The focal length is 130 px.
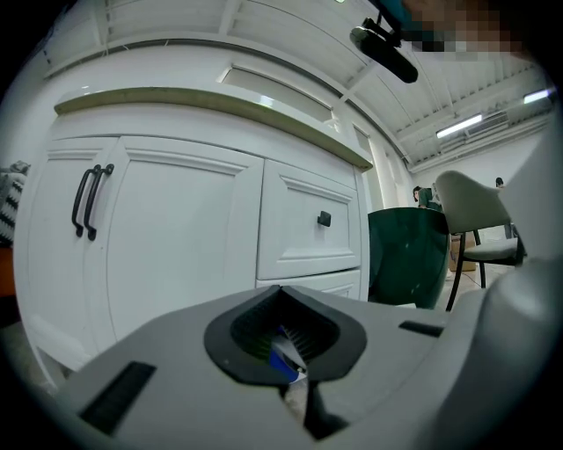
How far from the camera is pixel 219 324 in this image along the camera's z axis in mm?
52

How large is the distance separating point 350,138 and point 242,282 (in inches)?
76.76

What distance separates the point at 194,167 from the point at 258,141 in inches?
5.28

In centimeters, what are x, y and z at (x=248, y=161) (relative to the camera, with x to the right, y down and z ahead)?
(-5.6, -11.1, 22.8)

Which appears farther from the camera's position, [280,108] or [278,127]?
[278,127]

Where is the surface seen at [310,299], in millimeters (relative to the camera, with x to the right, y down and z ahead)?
(21, 52, 81)

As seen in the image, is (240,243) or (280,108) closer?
(240,243)

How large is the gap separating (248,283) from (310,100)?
2.306m

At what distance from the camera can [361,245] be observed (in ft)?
1.106

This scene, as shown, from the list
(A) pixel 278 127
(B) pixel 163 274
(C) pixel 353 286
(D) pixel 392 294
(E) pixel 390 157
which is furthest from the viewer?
(E) pixel 390 157

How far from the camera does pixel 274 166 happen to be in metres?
0.247

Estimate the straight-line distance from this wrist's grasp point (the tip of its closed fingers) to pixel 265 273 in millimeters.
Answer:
110

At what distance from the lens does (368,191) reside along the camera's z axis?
134.2 cm

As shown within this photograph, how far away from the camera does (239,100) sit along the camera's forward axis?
0.199 m

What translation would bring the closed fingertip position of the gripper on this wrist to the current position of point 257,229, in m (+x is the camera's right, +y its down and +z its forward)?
(-0.044, -0.040, 0.108)

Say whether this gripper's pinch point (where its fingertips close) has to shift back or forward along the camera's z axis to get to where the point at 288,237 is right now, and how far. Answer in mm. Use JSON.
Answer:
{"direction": "forward", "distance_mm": 134}

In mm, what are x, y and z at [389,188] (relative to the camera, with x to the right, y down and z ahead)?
(1987, -605, 1957)

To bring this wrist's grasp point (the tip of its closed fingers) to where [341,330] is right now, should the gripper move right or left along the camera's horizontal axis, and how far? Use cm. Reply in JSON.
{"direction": "right", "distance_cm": 2.1}

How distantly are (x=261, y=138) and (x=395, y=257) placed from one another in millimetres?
932

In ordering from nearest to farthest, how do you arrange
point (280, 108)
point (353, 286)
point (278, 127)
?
point (280, 108) < point (278, 127) < point (353, 286)

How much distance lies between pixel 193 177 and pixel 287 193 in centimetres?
16.9

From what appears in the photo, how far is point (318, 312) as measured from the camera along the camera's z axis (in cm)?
6.5

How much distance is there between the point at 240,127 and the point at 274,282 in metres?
0.304

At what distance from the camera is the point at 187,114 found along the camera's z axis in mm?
186

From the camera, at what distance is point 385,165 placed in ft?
6.479

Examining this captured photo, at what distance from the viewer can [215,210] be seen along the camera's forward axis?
197 millimetres

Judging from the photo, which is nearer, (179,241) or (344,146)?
(179,241)
